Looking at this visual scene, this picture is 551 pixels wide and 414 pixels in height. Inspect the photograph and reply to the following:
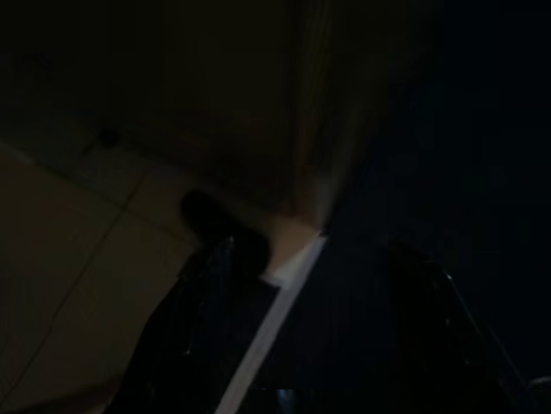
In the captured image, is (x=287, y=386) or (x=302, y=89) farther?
(x=287, y=386)

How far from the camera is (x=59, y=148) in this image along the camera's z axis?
0.774 m

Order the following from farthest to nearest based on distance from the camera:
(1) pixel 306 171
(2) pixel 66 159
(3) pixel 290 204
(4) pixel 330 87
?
1. (2) pixel 66 159
2. (3) pixel 290 204
3. (1) pixel 306 171
4. (4) pixel 330 87

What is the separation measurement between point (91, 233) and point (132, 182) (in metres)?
0.130

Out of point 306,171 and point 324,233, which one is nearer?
point 306,171

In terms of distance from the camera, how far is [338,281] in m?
0.658

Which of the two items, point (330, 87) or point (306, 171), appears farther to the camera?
point (306, 171)

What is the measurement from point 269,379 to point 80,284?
0.402 m

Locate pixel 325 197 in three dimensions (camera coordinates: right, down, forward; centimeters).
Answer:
(6.8, -1.3, 47.9)

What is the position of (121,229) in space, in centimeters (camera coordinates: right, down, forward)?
(-30.8, 4.6, 71.5)

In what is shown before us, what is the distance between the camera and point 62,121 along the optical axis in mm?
781

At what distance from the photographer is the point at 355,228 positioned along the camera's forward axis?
686mm

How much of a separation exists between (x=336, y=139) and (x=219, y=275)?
26.1 centimetres

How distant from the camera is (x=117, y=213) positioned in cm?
73.1

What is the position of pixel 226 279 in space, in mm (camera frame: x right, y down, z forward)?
(-14, 22, 108)

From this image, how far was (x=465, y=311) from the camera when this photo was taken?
73mm

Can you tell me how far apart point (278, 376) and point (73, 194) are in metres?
0.566

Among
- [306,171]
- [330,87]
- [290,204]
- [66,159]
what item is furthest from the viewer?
[66,159]

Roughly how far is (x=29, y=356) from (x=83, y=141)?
44.5 cm

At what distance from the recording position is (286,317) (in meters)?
0.644

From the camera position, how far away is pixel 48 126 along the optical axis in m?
0.775

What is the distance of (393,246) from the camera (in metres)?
0.100

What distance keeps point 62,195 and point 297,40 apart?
0.731 metres
